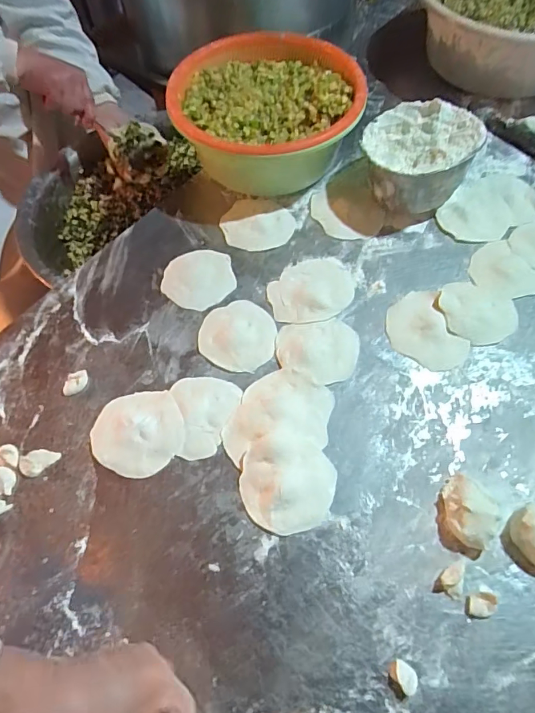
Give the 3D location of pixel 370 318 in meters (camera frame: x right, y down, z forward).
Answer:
(0.130, -0.048, 0.563)

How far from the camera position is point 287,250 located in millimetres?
623

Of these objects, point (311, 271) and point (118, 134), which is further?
point (118, 134)

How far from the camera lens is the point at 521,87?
0.74 m

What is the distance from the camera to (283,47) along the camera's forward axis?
2.221ft

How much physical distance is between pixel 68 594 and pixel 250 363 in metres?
0.30

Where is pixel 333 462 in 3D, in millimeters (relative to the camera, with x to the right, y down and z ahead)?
(70, 113, 478)

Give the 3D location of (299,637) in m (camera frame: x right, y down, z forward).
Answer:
(0.029, 0.255, 0.405)

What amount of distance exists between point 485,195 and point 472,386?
1.016 ft

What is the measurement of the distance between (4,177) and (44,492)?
72.4cm

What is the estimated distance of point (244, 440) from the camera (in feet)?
1.59

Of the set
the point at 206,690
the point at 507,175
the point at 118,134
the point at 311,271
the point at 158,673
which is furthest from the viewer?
the point at 118,134

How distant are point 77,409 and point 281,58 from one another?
23.90 inches

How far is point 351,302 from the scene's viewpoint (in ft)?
1.88

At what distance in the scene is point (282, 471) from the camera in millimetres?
461

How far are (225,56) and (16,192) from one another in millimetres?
532

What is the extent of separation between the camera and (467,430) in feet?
1.60

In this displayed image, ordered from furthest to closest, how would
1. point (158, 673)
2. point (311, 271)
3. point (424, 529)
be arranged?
point (311, 271) > point (424, 529) > point (158, 673)

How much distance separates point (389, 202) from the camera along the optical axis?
0.62 metres

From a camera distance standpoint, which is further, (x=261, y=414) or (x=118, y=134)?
(x=118, y=134)

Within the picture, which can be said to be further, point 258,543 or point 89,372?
point 89,372

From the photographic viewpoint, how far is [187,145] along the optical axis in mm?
921

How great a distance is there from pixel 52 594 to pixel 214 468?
0.19 meters
